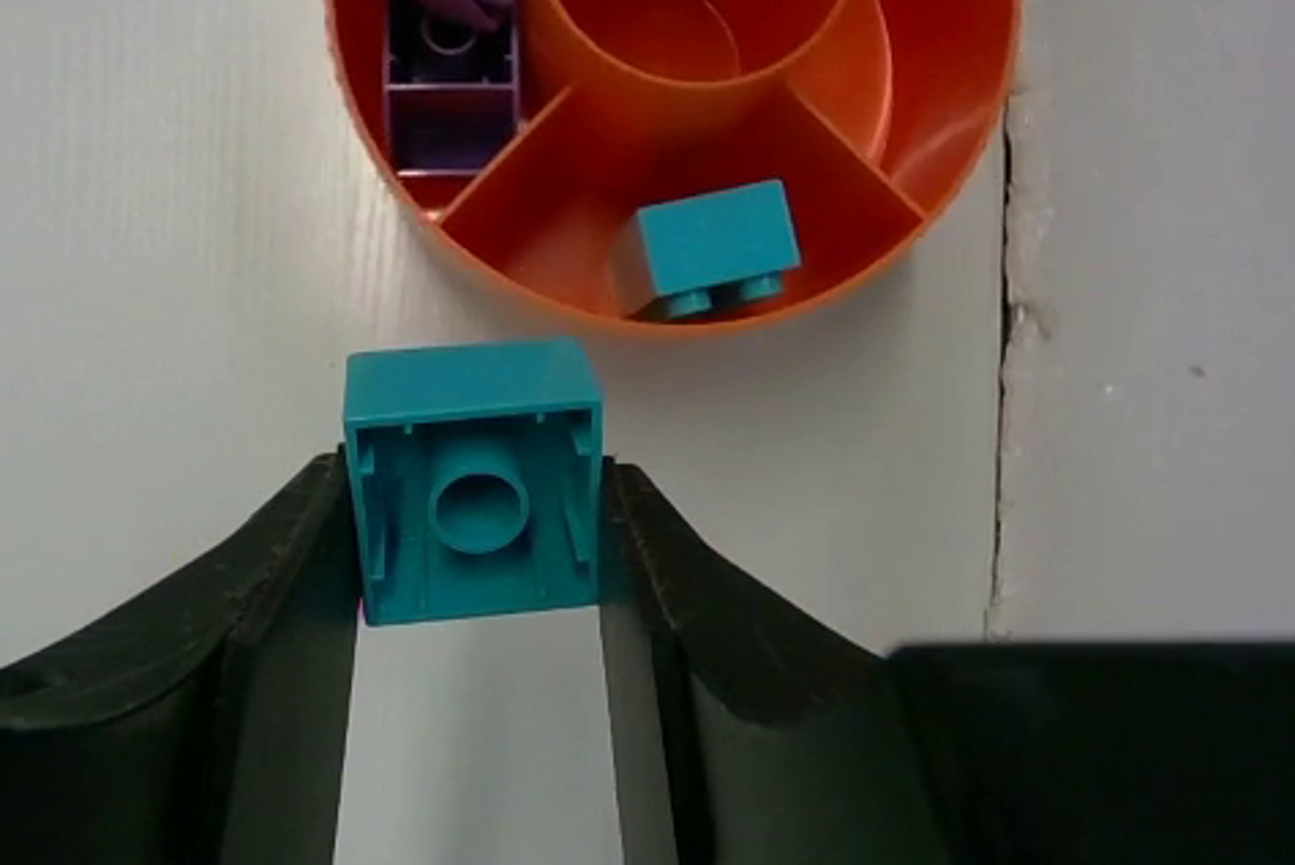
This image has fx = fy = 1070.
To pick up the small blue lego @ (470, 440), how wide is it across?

Somewhere near 3.2 cm.

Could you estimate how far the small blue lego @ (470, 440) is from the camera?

The depth is 14.3 cm.

